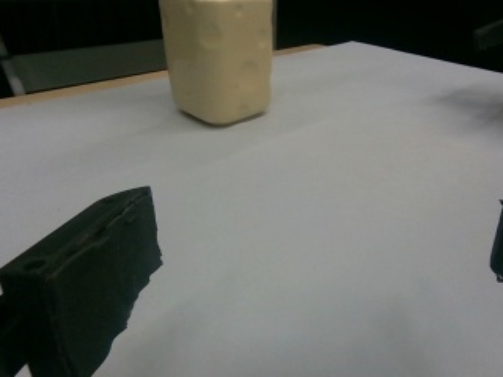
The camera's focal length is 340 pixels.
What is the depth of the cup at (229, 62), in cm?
32.7
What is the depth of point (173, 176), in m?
0.261
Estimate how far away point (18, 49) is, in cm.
138.9
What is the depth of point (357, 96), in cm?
43.8
